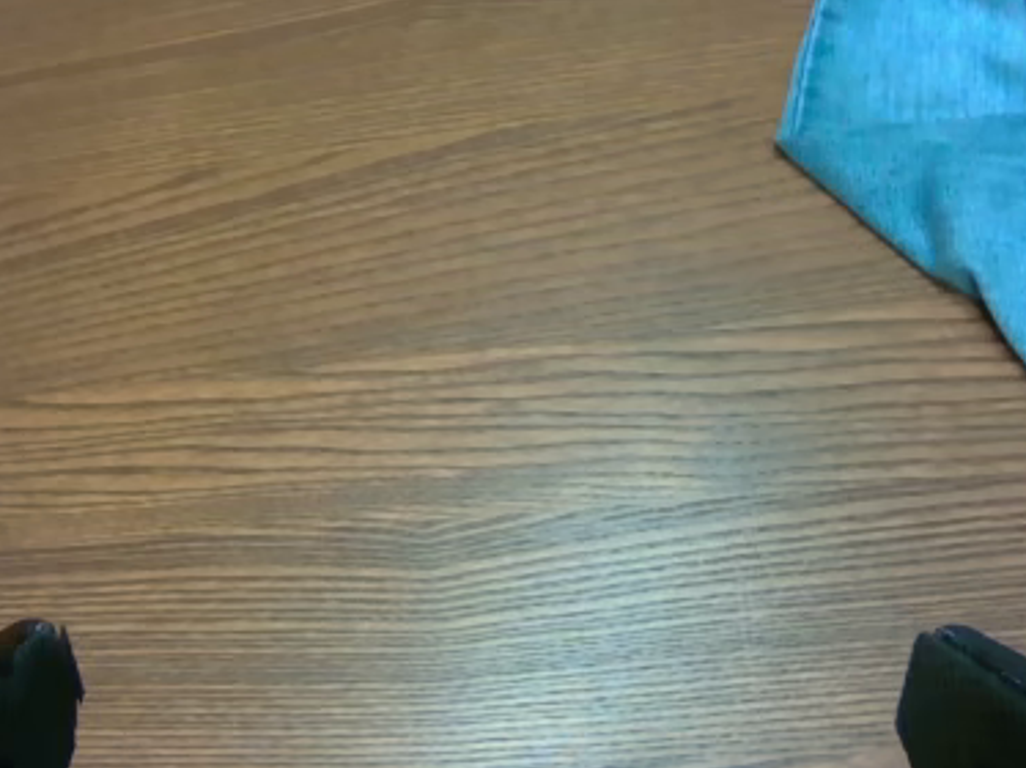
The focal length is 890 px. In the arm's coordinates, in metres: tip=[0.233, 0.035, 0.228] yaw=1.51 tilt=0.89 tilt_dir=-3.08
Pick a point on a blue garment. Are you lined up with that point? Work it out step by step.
Blue garment: pixel (939, 127)
Spot straight below the gripper: (594, 741)
Error right in the image ≈ 0.158 m
Error up in the image ≈ 0.237 m
Image right, in the arm's axes = (cos(yaw), sin(yaw)) = (cos(1.51), sin(1.51)) = (0.061, 0.998)
Image up, in the arm's axes = (-sin(yaw), cos(yaw)) = (-0.998, 0.061)
Move = error right × image right + error up × image up = 0.158 × (0.061, 0.998) + 0.237 × (-0.998, 0.061) = (-0.227, 0.172) m
Goal = tip + move = (0.233, 0.035) + (-0.227, 0.172) = (0.006, 0.207) m
Distance to move = √((-0.227)² + 0.172²) = 0.285 m
Lined up (within 0.02 m)? 0.285 ≥ 0.02, so no
